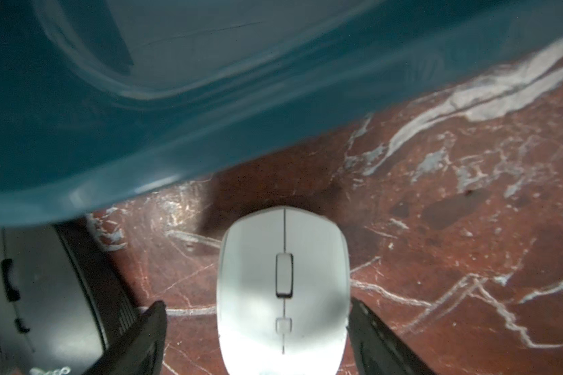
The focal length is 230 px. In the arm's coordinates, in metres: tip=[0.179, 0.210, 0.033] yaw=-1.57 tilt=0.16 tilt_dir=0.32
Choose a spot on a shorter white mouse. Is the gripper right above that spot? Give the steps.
Shorter white mouse: pixel (283, 299)
Spot straight below the gripper: (259, 313)
Gap right in the picture ≈ 0.009 m
Gap up in the picture ≈ 0.007 m
Picture right, in the arm's axes = (cos(yaw), sin(yaw)) = (cos(-1.57), sin(-1.57)) = (0.001, -1.000)
Picture up, in the arm's axes = (-sin(yaw), cos(yaw)) = (1.000, 0.001)
Move = gap right · picture right + gap up · picture up = 0.009 · (0.001, -1.000) + 0.007 · (1.000, 0.001) = (0.007, -0.009) m
Target = tip + move = (0.179, 0.210) + (0.007, -0.009) = (0.186, 0.201) m
Distance to move = √(0.007² + (-0.009)²) = 0.011 m
Lined up (within 0.02 m)? 0.011 < 0.02, so yes
